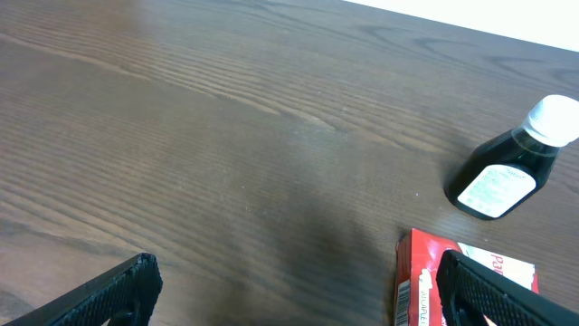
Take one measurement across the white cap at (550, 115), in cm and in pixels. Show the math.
True size ~ 3.3 cm
Endpoints: (550, 95), (550, 145)
Apparent size = 145 - 95 = 50 px
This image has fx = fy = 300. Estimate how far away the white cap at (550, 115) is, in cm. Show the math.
Distance from the camera = focal length * true size / apparent size = 300 * 3.3 / 50 = 19.8 cm
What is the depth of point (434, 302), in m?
0.082
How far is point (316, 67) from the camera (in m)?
0.387
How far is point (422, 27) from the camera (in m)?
0.497
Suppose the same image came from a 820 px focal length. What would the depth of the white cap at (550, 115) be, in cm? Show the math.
Distance from the camera = focal length * true size / apparent size = 820 * 3.3 / 50 = 54.1 cm
